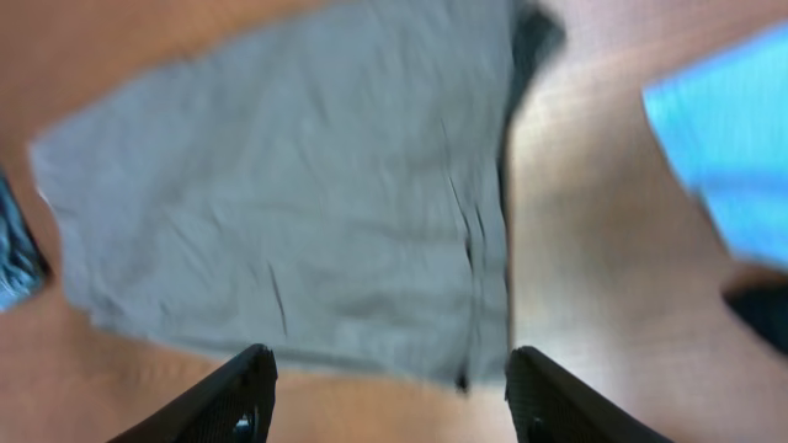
**Suppose the planner flips the frame vertically. Which side, right or left, holds the cloth @ (718, 106)?**
right

**Suppose the grey fabric @ (269, 185) gets nudged to the right in the picture; would it end up more centred?**
yes

**Suppose a fan blew on the grey fabric @ (269, 185) from the side that faces away from the centre of the picture. Which way would it get pushed, right or left?**
right

